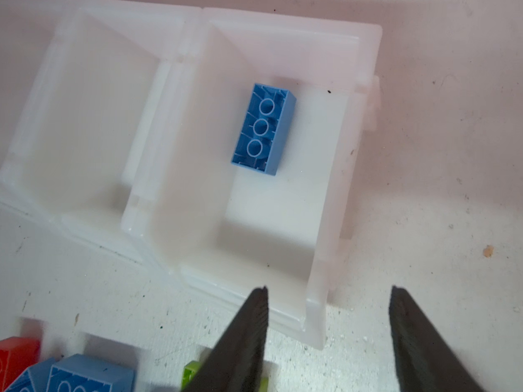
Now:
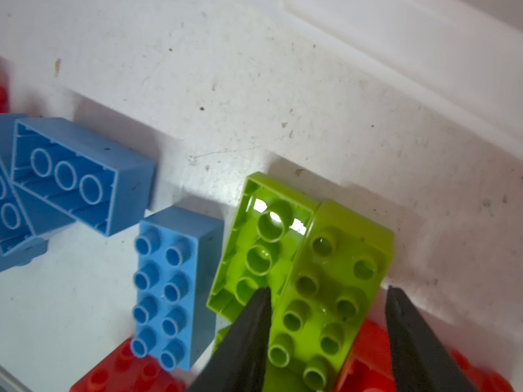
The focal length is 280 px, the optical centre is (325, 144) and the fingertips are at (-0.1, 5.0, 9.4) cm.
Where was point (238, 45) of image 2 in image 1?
[178, 287]
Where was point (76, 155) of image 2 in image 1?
[87, 379]
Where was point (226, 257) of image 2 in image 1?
out of view
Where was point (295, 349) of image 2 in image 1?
out of view
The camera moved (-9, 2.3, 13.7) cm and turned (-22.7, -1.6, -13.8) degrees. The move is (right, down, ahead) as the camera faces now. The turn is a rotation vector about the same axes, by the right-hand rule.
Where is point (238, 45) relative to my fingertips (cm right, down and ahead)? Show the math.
Match in image 1: (178, 287)
Lens distortion: small, but non-square pixels can throw off triangulation
Depth ≈ 12.3 cm
Right of the camera ≈ -3.8 cm
Down from the camera ≈ -4.1 cm
From the fingertips = (right, down, depth) - fingertips = (-3.8, -4.1, 12.3) - (-0.1, 5.0, 9.4) = (-3.7, -9.1, 2.9) cm
Would the fingertips close on that exact spot? no
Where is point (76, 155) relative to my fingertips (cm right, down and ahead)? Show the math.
Match in image 1: (87, 379)
Lens distortion: small
Corrected for the turn = (87, 379) rotated by (22.7, 1.6, 13.8) degrees = (110, 183)
Parallax in x = 110 - 76 = 34 px
Pixels from centre = 110 - 325 = -215 px
Depth = (focal length × move right - pixels from centre × move ahead) / parallax = (280 × (-9) - (-215) × 13.7) / 34 = (-2520 - (-2945.5)) / 34 = 425.5 / 34 = 12.5 cm
Right of the camera = (x - centre x) × depth / focal length = (76 - 325) × 12.5 / 280 = -11.1 cm
Down from the camera = (y - centre y) × depth / focal length = (155 - 144) × 12.5 / 280 = 0.5 cm
From the fingertips = (right, down, depth) - fingertips = (-11.1, 0.5, 12.5) - (-0.1, 5.0, 9.4) = (-11.0, -4.5, 3.1) cm
Would the fingertips close on that exact spot? no
